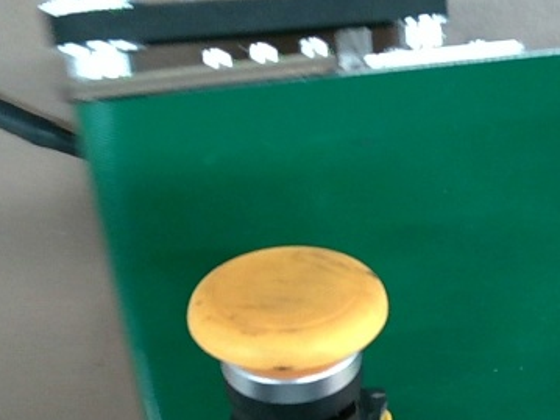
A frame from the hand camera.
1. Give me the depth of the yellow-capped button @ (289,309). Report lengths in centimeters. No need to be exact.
12 cm.
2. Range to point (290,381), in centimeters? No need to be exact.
It's roughly 11 cm from the lens.
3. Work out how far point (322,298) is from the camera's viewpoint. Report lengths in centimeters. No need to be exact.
Around 12 cm.
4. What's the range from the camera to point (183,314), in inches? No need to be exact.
I'd say 8 in.
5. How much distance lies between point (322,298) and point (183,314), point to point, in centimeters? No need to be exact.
It comes to 9 cm.
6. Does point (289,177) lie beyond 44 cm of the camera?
no
